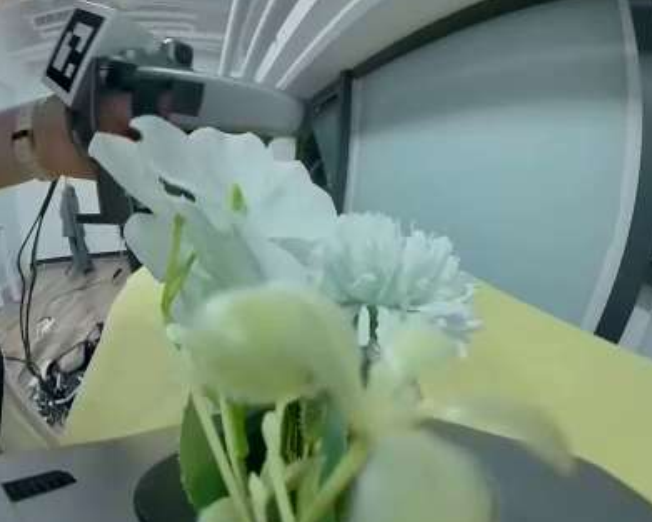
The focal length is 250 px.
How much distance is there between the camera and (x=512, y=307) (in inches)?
18.21

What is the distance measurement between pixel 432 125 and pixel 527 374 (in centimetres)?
112.7

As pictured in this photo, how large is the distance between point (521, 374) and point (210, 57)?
338.5 centimetres

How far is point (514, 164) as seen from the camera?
0.76 meters

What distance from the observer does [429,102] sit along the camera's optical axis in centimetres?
105.0

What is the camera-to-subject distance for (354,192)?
169.8cm

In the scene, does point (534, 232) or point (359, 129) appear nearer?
point (534, 232)

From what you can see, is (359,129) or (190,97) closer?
(190,97)

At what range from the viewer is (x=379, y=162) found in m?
1.43

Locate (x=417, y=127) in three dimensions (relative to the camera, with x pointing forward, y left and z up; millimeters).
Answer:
(1136, -448, 654)

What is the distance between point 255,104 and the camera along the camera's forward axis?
0.13 metres

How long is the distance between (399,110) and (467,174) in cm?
56.2

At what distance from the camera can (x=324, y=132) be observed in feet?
6.59

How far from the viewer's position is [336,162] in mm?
1711

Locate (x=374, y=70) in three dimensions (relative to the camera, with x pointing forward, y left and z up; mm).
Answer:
(1352, -301, 1164)

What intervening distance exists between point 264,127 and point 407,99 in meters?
1.35

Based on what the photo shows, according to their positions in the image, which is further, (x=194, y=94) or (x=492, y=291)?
(x=492, y=291)

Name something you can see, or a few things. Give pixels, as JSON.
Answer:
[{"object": "stems", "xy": [267, 517]}, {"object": "blooms", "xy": [280, 250]}]
